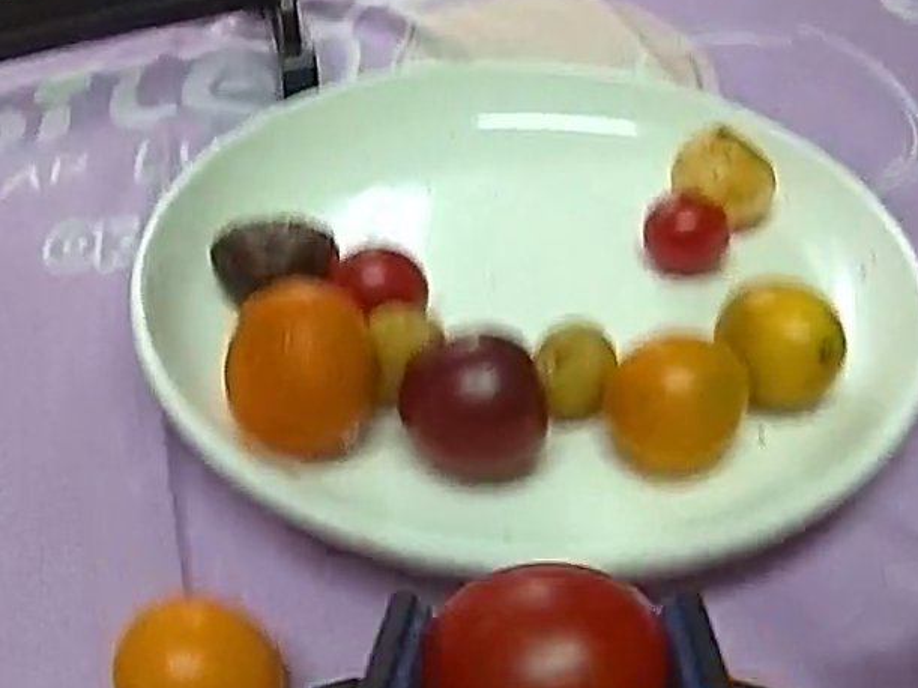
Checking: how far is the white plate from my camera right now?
The camera sees the white plate at a depth of 35.7 centimeters.
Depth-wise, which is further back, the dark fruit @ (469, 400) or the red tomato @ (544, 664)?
Ranking the dark fruit @ (469, 400) and the red tomato @ (544, 664) by depth, the farther comes out as the dark fruit.
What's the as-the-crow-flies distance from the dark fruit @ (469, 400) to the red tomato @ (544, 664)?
Between the dark fruit @ (469, 400) and the red tomato @ (544, 664), the distance is 13.3 centimeters.
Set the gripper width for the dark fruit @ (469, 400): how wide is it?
The true width of the dark fruit @ (469, 400) is 3.6 centimeters.
